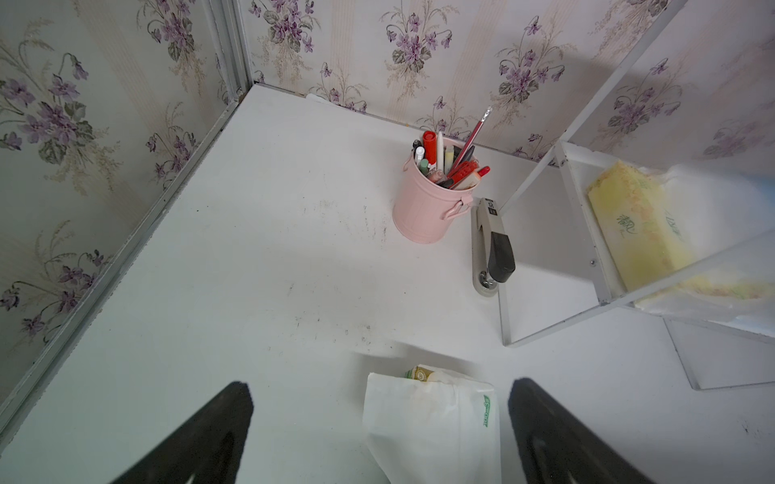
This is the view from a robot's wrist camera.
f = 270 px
- forward distance from fingertips along the tool axis to the soft yellow plastic tissue pack located at (641, 232) (cm): 14
- side shift to align with the soft yellow plastic tissue pack located at (641, 232) (cm): 21 right
- the stapler located at (491, 246) lateral offset from jaws (cm): 15 right
- the pink pen cup located at (429, 205) L-R distance from jaws (cm): 6 right
